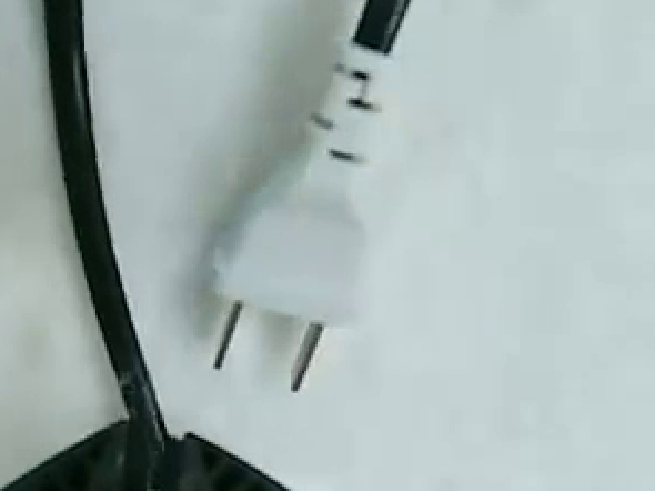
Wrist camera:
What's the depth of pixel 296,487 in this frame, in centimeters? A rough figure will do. It's about 18 cm away.
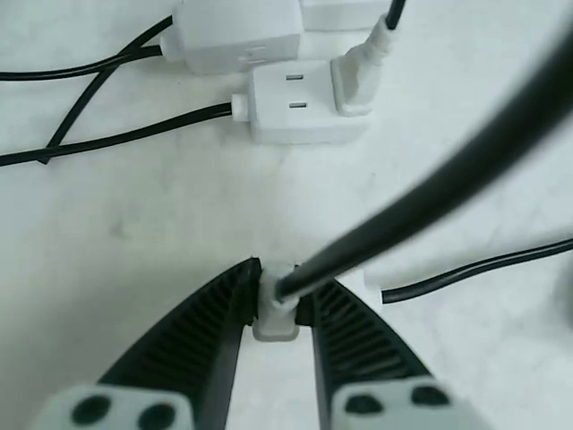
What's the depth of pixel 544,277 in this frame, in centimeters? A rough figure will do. It's about 17 cm away.
